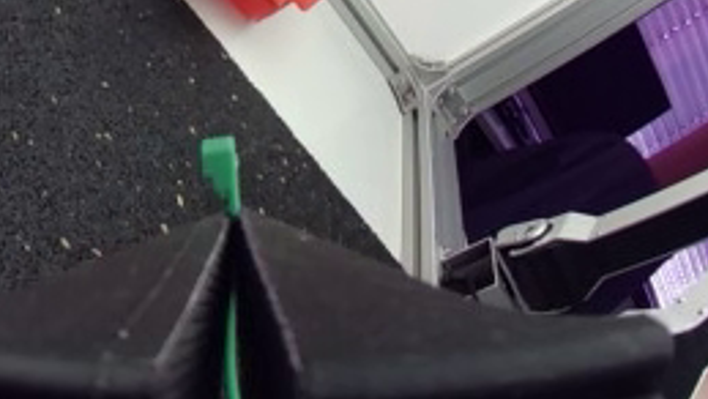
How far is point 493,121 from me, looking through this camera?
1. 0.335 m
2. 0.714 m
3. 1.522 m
3

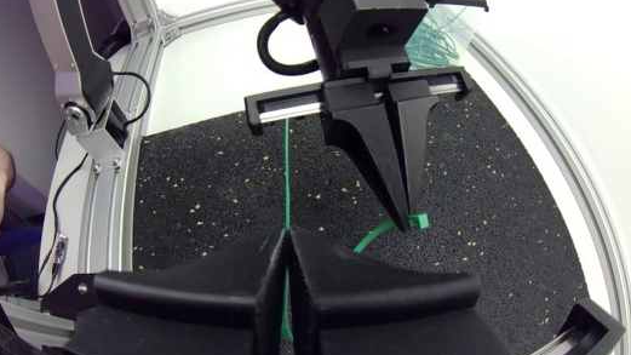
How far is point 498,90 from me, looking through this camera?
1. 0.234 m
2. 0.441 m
2

